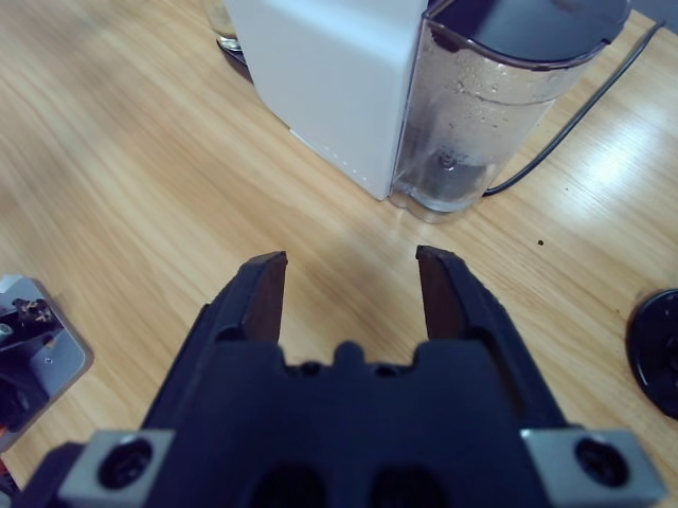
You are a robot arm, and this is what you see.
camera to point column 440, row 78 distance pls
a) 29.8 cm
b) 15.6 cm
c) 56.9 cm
b) 15.6 cm

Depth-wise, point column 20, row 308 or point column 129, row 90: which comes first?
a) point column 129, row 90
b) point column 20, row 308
b) point column 20, row 308

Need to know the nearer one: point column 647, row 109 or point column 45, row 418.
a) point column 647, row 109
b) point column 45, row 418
b) point column 45, row 418

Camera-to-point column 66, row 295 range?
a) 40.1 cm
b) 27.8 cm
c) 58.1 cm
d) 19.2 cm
b) 27.8 cm

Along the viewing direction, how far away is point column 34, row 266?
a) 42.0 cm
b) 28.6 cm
b) 28.6 cm

